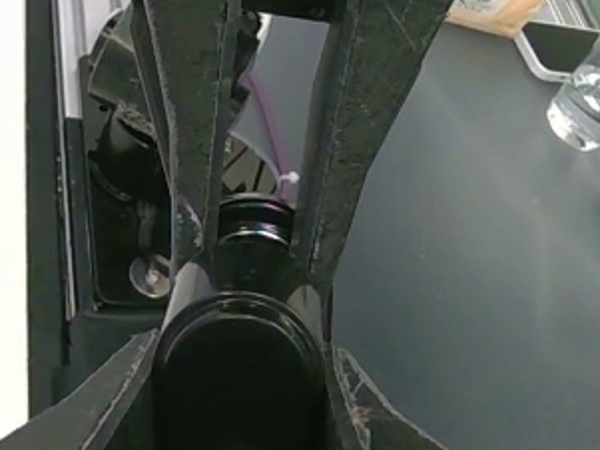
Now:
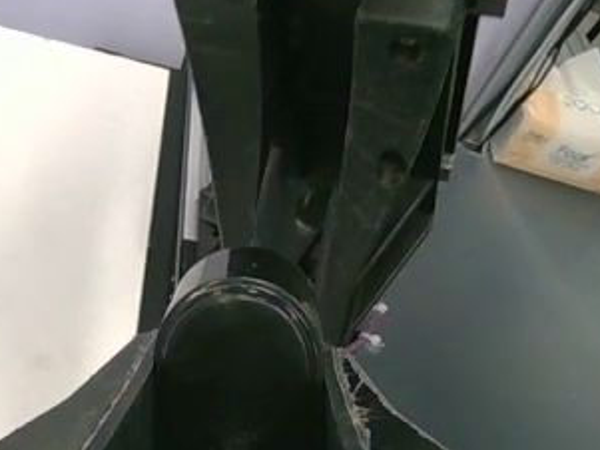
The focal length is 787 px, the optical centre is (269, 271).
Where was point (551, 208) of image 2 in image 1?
[454, 54]
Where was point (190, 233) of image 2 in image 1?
[73, 111]
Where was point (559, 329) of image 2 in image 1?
[471, 183]
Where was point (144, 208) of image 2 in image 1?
[15, 84]
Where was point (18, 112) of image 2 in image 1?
out of view
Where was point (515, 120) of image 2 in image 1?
out of view
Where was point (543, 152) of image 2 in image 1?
out of view
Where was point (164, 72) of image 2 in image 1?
out of view
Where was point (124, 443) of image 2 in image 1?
on the gripper
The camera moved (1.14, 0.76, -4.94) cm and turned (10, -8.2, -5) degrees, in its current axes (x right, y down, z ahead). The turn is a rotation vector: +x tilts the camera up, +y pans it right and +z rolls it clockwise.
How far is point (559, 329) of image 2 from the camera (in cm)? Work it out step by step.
Same point in image 1: (471, 183)
Lens distortion: small
Corrected for the turn = (471, 183) rotated by (-10, 8.2, 5) degrees = (597, 344)
Parallax in x = 597 - 559 = 38 px
Pixels from centre = 597 - 269 = 328 px
Depth = (focal length · move right - pixels from centre · move ahead) / parallax = (787 · 1.14 - 328 · (-4.94)) / 38 = (897.18 - (-1620.32)) / 38 = 2517.5 / 38 = 66.2 cm
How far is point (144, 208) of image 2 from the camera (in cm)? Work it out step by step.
Same point in image 1: (15, 84)
Lens distortion: small
Corrected for the turn = (15, 84) rotated by (-10, 8.2, 5) degrees = (150, 213)
Parallax in x = 150 - 144 = 6 px, too small to triangulate
Depth ≈ 60.7 cm
